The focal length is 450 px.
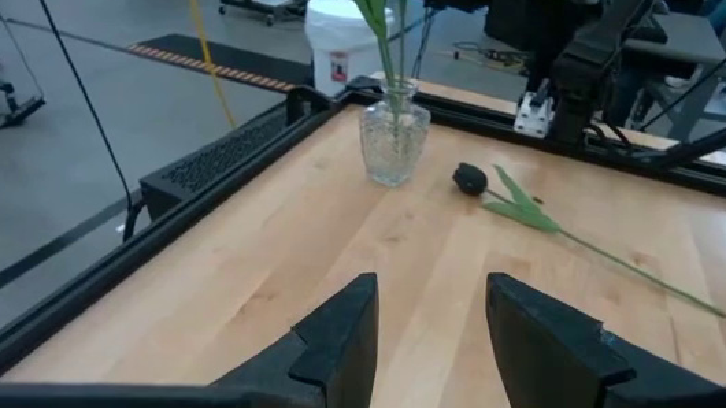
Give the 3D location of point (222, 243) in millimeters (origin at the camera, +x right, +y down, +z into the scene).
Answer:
(-144, 41, 467)

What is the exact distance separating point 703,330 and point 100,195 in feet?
7.300

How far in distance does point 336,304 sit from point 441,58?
419.0 cm

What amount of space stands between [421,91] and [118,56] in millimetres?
3376

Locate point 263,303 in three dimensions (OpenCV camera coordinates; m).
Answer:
(-0.089, 0.090, 0.403)

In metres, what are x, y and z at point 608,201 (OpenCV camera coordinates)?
(0.336, -0.003, 0.584)

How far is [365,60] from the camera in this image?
259.7 cm

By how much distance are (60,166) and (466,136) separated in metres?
2.194

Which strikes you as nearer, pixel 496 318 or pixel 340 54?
pixel 496 318

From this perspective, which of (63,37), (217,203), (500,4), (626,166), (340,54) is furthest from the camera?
(63,37)

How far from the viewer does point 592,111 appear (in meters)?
0.643

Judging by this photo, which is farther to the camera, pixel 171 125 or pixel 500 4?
pixel 171 125

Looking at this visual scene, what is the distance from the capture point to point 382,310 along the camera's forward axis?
1.327ft

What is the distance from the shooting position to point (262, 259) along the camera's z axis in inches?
17.76

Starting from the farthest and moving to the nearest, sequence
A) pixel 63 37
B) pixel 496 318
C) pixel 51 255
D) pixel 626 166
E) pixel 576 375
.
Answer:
pixel 63 37, pixel 51 255, pixel 626 166, pixel 496 318, pixel 576 375

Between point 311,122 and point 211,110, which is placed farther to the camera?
point 211,110

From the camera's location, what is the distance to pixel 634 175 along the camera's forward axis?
65.1cm

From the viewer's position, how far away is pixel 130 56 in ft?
11.519

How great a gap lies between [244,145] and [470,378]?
0.992 metres

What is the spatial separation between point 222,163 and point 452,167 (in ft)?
2.278

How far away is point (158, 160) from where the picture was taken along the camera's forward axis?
91.61 inches

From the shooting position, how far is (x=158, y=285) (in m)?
0.413

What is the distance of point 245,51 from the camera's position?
3.853 meters
